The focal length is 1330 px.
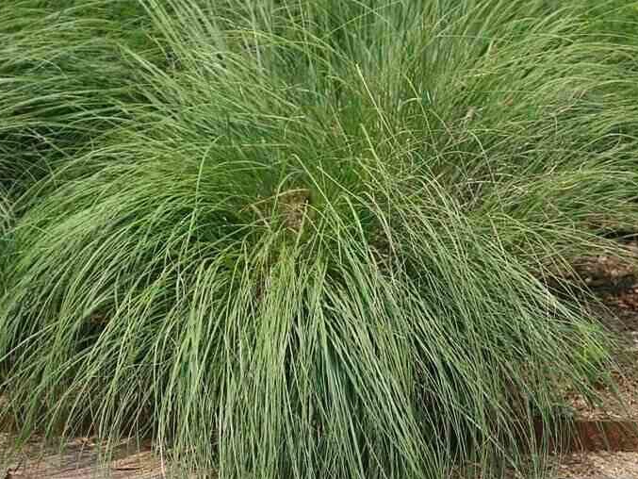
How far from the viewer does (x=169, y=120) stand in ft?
14.5

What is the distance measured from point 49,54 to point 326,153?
4.38 ft

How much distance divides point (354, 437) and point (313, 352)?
283 millimetres

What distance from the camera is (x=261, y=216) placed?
421cm

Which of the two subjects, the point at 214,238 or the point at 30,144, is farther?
the point at 30,144

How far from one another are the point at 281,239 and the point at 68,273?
2.36ft

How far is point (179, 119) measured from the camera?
4514 millimetres

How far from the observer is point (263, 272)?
403cm

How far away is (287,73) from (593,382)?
1.51m

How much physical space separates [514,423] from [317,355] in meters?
0.66

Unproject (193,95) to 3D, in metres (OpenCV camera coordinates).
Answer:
(-0.43, -0.49, 4.54)

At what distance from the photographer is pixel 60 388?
424cm

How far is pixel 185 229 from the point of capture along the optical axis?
4.22 meters

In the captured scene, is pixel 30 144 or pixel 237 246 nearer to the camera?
pixel 237 246

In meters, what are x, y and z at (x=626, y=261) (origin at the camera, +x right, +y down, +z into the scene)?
(1.12, 0.08, 4.84)

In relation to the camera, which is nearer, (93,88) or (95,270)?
(95,270)

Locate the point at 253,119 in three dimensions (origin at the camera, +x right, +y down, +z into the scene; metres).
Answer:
(-0.21, -0.39, 4.31)

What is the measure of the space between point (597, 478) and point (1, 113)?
247cm

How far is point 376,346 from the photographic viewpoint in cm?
388

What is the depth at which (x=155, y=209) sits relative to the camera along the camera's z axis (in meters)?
4.20

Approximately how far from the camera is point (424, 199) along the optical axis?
4.15 metres
